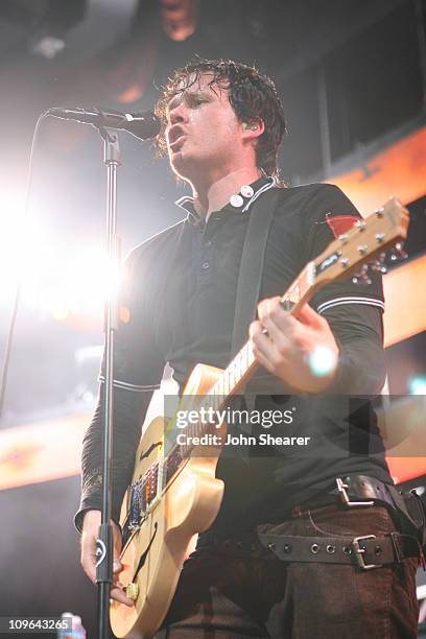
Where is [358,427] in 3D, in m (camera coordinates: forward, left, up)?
(1.49, -0.30, -0.22)

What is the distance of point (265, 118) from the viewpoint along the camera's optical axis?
2188 millimetres

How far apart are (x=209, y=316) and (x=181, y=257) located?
0.90ft

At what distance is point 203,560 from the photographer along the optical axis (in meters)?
1.59

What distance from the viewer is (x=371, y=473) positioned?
1.46 metres

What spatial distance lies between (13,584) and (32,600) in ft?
0.57

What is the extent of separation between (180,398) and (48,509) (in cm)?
225

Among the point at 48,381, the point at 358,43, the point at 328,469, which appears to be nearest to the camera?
the point at 328,469

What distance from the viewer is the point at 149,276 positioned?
204cm

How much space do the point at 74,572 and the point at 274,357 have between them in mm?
2700

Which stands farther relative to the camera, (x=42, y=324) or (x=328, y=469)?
(x=42, y=324)

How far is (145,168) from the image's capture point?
9.16 ft

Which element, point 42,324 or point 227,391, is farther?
point 42,324

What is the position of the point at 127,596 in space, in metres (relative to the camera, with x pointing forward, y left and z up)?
(1.63, 0.19, -0.62)

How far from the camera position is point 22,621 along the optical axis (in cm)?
266

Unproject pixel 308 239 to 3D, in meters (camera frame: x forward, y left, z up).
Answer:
(1.69, -0.22, 0.19)

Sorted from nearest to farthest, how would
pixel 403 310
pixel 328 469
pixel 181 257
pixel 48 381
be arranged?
1. pixel 328 469
2. pixel 181 257
3. pixel 403 310
4. pixel 48 381

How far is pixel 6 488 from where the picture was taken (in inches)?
143

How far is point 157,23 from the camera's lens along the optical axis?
3.39 metres

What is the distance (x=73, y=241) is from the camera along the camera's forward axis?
139 inches

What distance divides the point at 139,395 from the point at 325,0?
2216mm

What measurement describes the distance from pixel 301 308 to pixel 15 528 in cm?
292

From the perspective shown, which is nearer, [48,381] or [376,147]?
[376,147]
